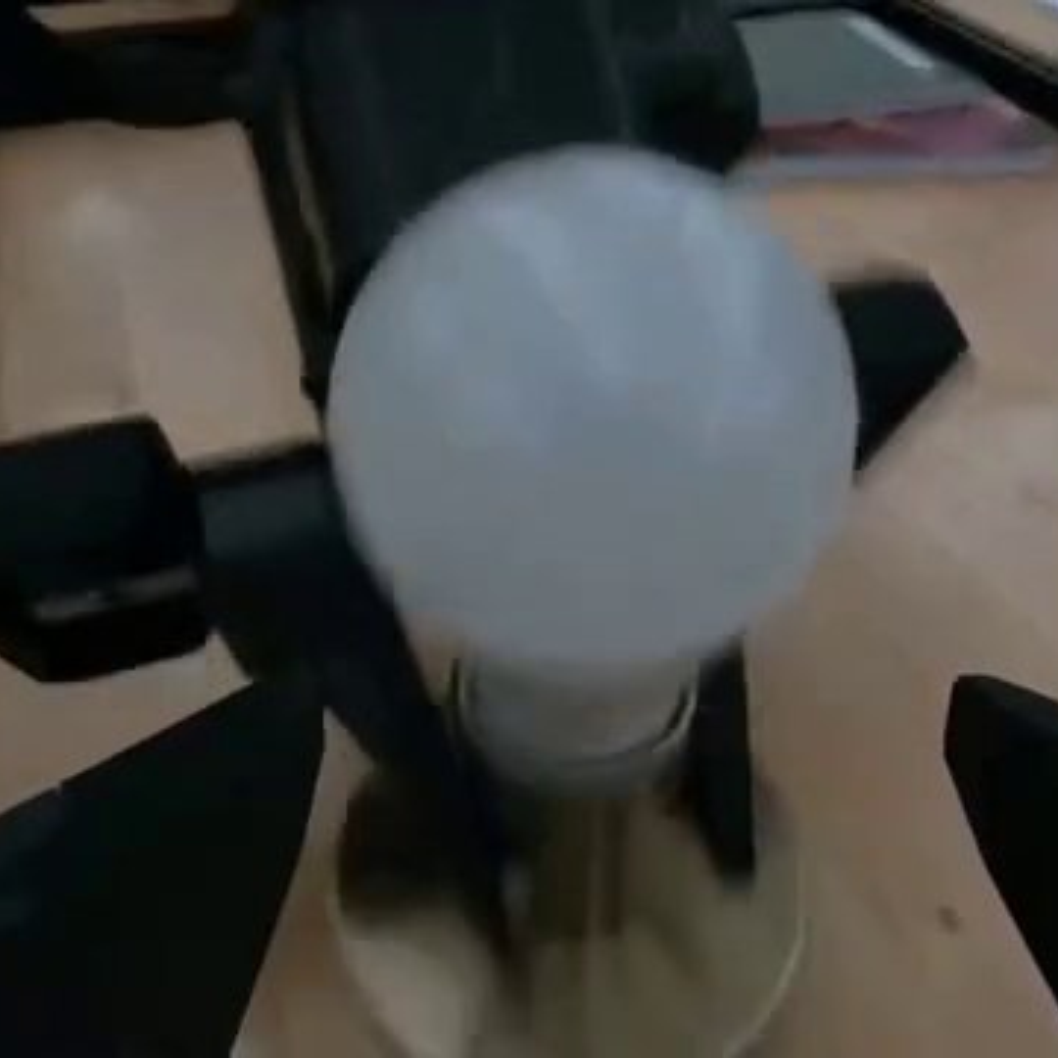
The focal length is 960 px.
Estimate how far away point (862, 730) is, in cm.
23.9
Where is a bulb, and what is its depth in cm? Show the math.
Pixel: (589, 421)
Edge pixels: (433, 207), (745, 623)
Size in pixels = sqrt((745 - 433)^2 + (623 - 207)^2) = 520 px
Real size ≈ 5.0 cm
Depth = focal length * real size / size in pixels = 960 * 5.0 / 520 = 9.2 cm
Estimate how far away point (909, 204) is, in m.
0.439
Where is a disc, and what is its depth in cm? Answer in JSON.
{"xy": [648, 968], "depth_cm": 17.7}
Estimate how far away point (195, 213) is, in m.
0.422
